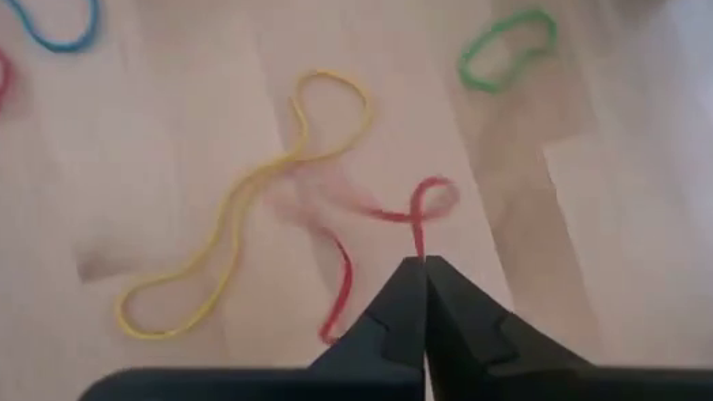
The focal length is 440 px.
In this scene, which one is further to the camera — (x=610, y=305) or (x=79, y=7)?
(x=610, y=305)

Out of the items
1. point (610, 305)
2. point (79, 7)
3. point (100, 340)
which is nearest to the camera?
point (100, 340)

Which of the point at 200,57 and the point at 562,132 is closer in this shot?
the point at 200,57

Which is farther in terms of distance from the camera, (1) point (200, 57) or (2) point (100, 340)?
(1) point (200, 57)

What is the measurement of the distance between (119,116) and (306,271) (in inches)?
4.21

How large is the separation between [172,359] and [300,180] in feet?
0.31

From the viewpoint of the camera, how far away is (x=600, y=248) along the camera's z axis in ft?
0.81

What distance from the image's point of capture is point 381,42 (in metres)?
0.24

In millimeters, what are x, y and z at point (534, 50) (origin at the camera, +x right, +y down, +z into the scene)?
(106, -89, 259)

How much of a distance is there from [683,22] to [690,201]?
12.8cm

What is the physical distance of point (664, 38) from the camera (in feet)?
0.94

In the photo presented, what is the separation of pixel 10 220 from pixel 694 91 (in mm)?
388

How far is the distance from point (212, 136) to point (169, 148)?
0.064ft

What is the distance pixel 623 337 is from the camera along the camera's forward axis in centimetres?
23.8

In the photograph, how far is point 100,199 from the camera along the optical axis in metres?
0.19

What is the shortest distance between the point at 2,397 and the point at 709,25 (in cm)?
45.0

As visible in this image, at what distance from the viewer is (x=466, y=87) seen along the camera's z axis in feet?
0.80

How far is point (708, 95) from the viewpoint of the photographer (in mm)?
287

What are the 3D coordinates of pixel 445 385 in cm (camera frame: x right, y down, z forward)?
(1.6, 3.4, 7.9)

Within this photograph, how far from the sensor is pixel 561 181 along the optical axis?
0.25m

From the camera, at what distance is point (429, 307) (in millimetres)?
81

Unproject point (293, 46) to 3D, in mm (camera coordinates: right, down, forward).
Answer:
(-31, -77, 224)

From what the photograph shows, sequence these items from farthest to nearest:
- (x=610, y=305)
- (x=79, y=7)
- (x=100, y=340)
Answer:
(x=610, y=305) > (x=79, y=7) > (x=100, y=340)
